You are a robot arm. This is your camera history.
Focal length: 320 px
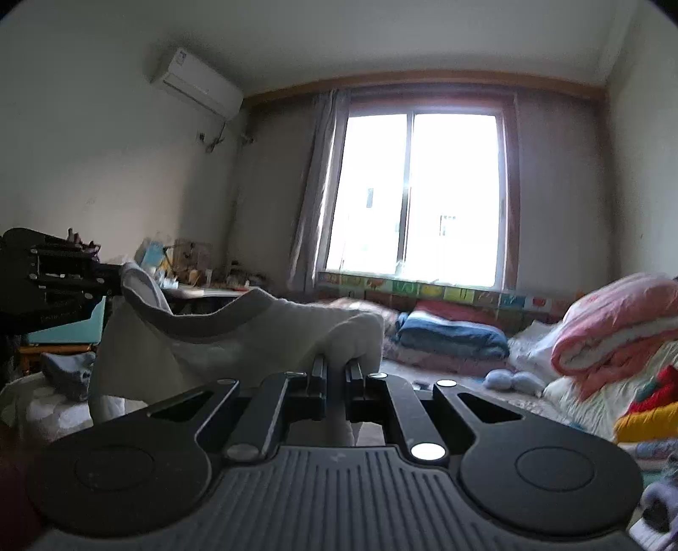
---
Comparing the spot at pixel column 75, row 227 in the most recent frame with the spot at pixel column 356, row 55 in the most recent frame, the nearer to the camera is the spot at pixel column 75, row 227 in the most recent frame.
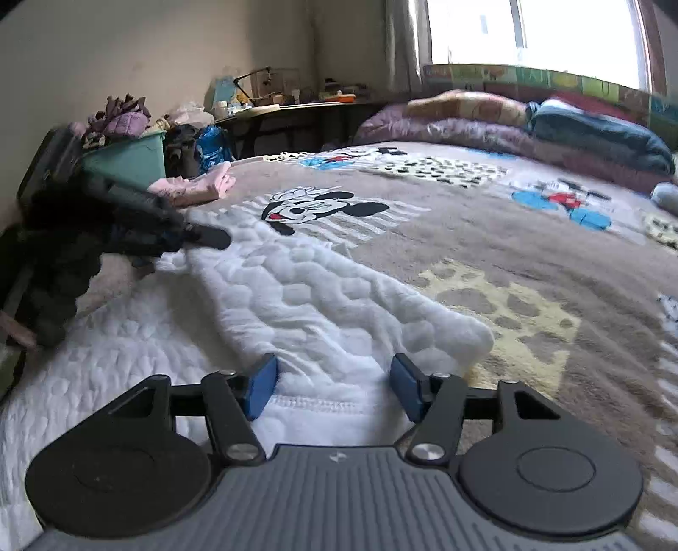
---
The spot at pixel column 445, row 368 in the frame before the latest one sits 1.30 metres from the camera.
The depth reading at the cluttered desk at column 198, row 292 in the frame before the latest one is 1.55 metres.
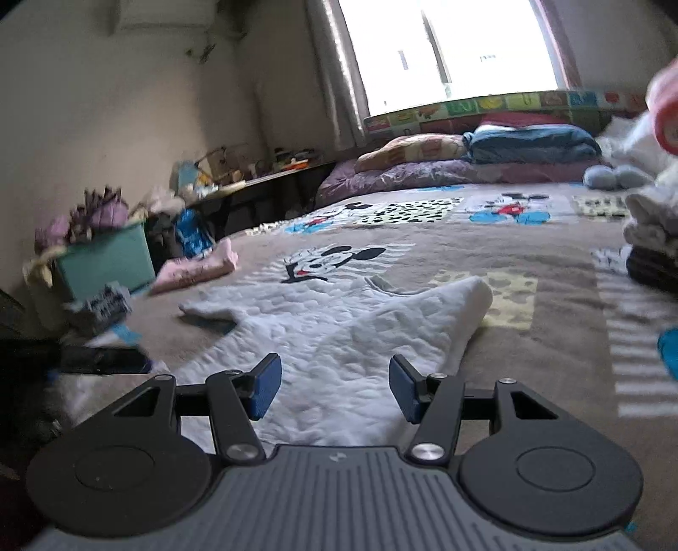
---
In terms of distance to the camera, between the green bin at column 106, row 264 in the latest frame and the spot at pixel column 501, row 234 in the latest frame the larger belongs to the green bin at column 106, row 264 in the latest frame.
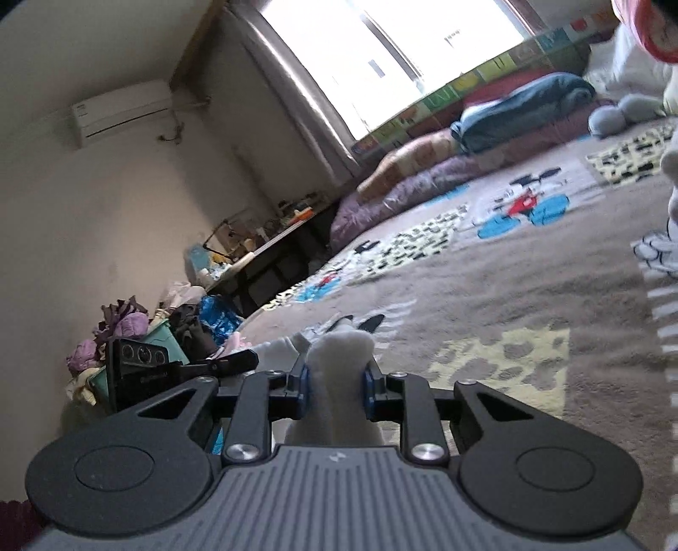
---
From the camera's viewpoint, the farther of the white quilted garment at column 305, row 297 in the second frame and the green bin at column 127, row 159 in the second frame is the green bin.
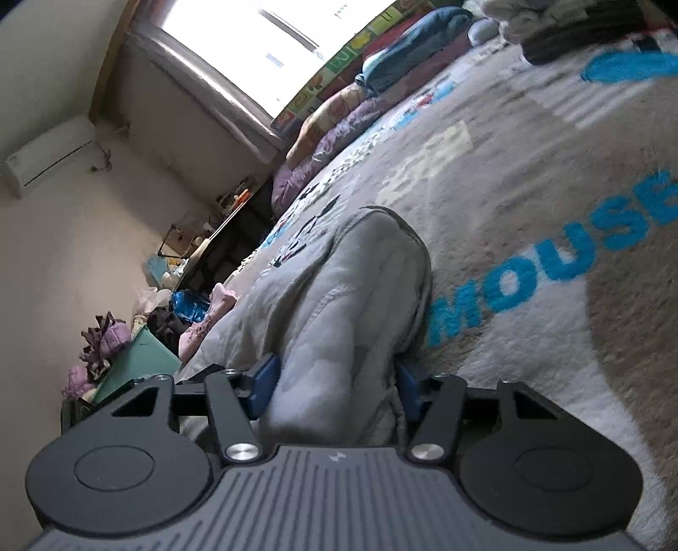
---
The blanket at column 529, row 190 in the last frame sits 0.15 metres from the camera.
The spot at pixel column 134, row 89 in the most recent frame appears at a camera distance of 1.65 metres.
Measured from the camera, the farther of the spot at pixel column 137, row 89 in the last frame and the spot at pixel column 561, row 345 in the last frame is the spot at pixel column 137, row 89 in the last frame.
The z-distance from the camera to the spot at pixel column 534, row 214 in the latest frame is 0.14 metres.
